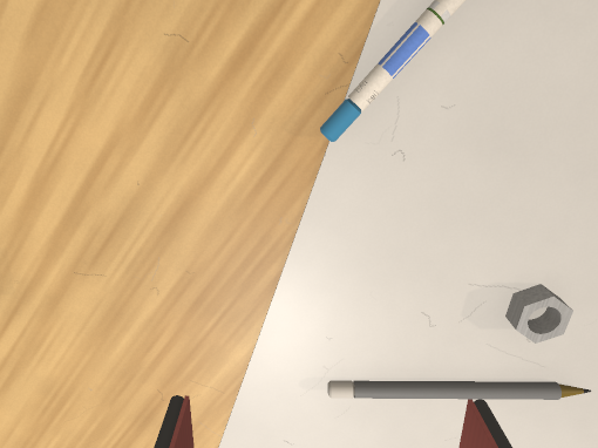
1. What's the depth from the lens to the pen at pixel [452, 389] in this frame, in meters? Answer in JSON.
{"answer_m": 0.200}
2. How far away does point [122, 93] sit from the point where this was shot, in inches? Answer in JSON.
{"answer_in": 6.2}
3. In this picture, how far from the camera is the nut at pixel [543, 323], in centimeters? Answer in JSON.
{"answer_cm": 19.1}
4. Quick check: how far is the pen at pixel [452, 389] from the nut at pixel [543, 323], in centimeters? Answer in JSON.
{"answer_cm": 4.7}
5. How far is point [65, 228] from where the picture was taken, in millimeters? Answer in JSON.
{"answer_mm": 177}
